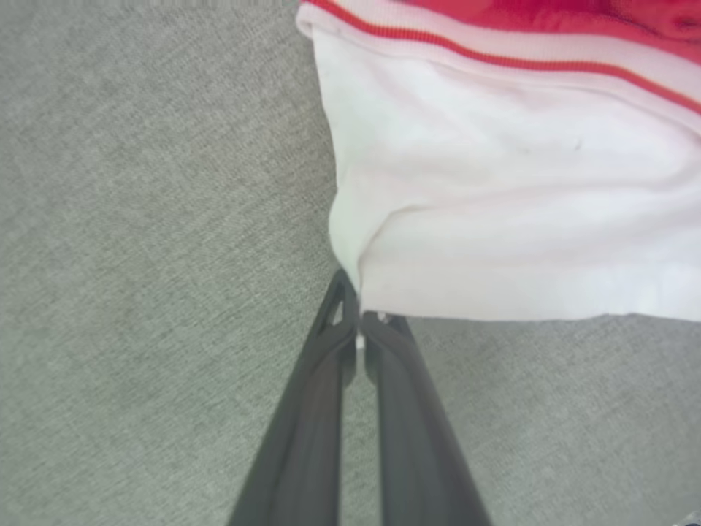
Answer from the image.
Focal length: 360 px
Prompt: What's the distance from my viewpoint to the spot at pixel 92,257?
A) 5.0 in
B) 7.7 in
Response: A

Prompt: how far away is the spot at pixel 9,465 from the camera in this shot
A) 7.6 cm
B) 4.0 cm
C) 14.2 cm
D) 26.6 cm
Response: C

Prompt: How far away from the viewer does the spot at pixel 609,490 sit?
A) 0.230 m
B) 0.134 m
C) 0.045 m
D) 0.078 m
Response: B

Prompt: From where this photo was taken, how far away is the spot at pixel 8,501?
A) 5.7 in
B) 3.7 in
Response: A

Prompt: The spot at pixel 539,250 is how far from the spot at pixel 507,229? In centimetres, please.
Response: 1.2 cm

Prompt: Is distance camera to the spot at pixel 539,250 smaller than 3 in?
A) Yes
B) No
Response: B

